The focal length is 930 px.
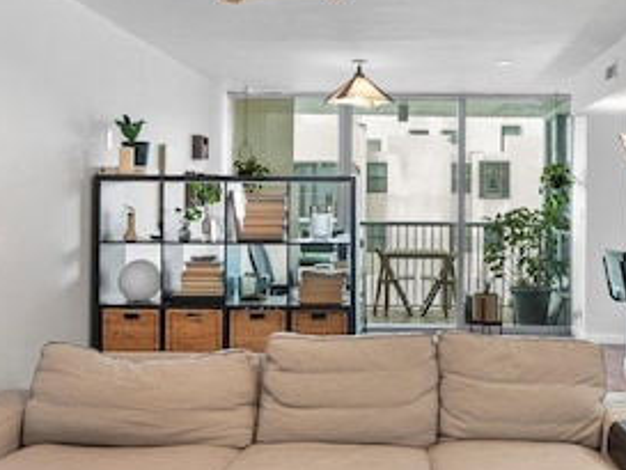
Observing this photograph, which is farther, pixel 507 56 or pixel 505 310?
pixel 505 310

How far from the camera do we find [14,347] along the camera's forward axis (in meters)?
4.67

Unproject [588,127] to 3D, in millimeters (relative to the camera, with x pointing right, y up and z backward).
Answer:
(2705, 1058, -8866)

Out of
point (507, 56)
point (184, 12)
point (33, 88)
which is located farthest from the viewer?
point (507, 56)

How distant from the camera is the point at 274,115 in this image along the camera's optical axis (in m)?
9.96

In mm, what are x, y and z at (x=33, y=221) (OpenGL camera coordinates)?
(-1415, 77, -4873)

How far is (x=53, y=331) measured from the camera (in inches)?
204

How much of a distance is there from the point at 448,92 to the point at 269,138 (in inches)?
77.7

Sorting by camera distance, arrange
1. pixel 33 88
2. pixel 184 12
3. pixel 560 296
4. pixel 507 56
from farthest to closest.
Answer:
1. pixel 560 296
2. pixel 507 56
3. pixel 184 12
4. pixel 33 88

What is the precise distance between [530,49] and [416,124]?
2989mm

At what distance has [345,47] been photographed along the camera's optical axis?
6.92 m

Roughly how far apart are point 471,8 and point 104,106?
2.39 metres

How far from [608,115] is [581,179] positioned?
703 millimetres

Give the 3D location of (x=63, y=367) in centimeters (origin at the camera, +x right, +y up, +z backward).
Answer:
(-102, -54, -395)

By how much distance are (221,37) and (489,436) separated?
153 inches

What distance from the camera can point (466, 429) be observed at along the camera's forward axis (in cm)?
379

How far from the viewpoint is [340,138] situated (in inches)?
386

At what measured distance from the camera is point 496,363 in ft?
12.6

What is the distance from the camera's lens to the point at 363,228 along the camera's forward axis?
9694 millimetres

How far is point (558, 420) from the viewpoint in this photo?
372 cm

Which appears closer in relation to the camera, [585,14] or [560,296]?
[585,14]

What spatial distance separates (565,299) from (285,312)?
497cm
